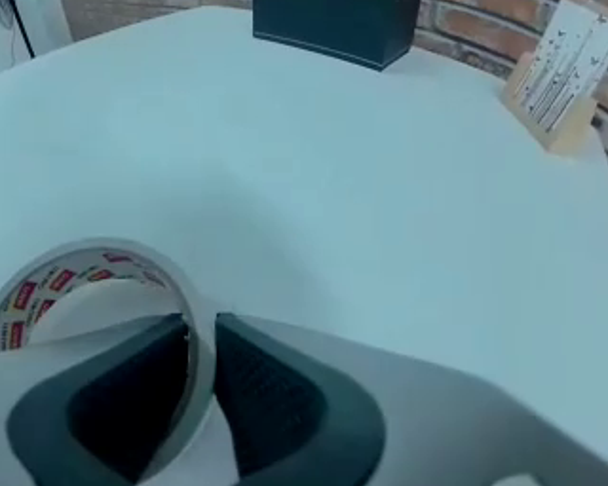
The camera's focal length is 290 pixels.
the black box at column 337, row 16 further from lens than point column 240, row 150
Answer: yes
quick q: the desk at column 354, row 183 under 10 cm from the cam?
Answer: no
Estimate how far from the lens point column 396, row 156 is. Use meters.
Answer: Roughly 0.231 m.
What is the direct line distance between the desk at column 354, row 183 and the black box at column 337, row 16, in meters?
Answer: About 0.240 m apart.
